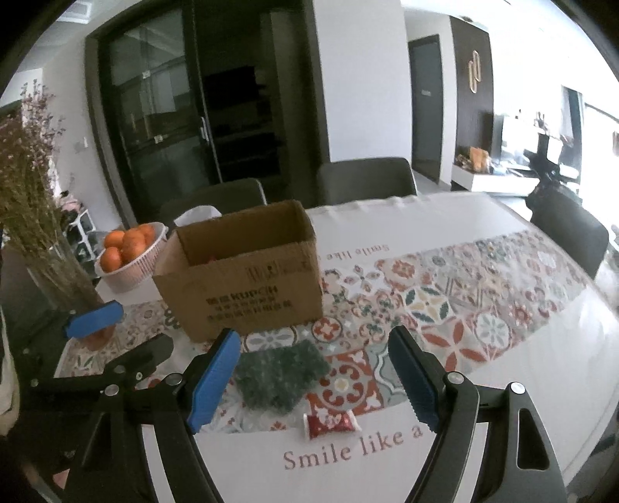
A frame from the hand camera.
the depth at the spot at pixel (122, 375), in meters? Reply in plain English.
Maybe 0.08 metres.

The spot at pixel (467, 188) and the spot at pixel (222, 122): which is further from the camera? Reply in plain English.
the spot at pixel (467, 188)

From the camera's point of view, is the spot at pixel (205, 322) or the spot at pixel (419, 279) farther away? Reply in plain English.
The spot at pixel (419, 279) is further.

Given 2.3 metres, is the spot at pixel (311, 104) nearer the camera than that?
yep

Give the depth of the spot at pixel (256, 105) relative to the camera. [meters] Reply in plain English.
1.29 metres or so.

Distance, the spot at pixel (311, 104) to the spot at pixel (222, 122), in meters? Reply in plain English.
My estimate is 0.60 metres.

